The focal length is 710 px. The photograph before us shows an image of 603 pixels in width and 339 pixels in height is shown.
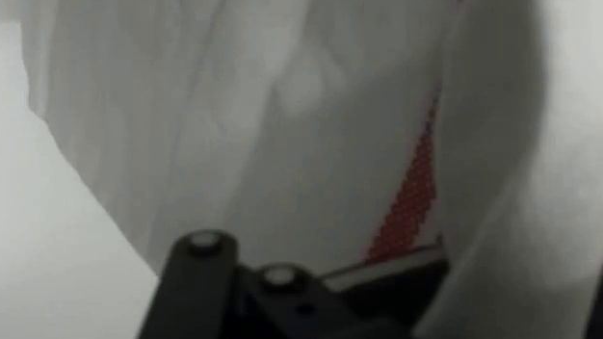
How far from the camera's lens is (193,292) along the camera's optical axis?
118 millimetres

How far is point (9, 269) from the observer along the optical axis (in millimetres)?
608

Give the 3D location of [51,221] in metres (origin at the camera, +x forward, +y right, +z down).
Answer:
(0.608, -0.207, 0.043)

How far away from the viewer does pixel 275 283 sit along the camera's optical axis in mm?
118

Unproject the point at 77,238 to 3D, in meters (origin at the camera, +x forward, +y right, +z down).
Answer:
(0.630, -0.193, 0.059)

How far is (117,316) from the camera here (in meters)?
0.695

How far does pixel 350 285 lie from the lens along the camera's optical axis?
132 mm

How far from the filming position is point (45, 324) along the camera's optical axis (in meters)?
0.653

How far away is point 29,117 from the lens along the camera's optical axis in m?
0.558

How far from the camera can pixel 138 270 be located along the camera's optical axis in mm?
681

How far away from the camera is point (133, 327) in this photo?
0.710 meters
